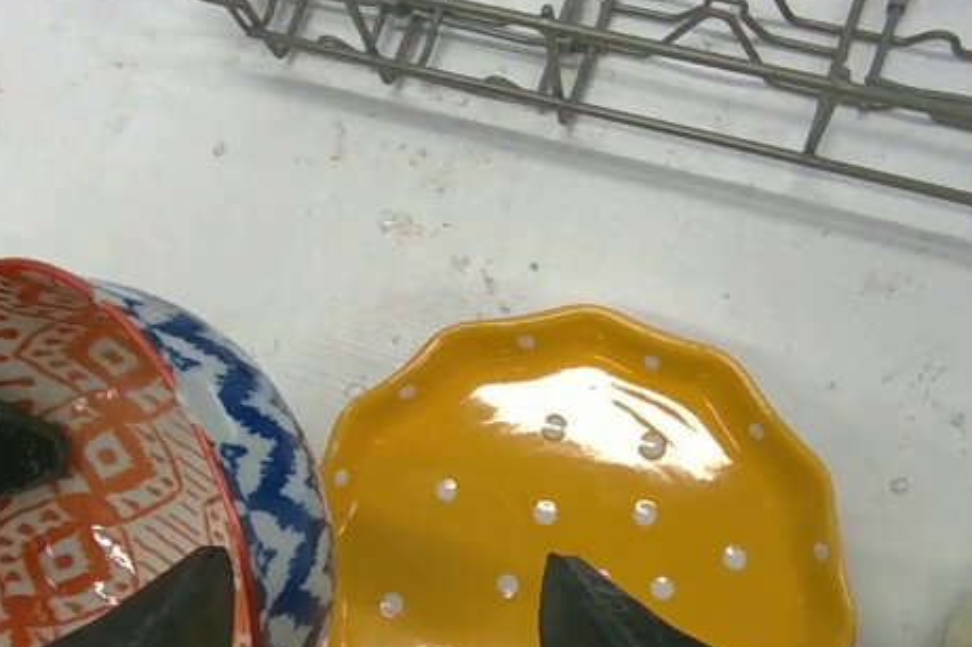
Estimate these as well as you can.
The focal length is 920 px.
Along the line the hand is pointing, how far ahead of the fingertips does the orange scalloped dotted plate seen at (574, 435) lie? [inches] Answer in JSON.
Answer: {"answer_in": 5.6}
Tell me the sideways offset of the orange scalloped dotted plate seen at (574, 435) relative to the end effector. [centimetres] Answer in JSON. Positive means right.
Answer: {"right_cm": 6.7}
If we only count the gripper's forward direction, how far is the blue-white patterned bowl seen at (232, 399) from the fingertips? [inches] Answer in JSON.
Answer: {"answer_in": 1.0}
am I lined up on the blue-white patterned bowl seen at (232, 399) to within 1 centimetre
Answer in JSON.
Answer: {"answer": false}
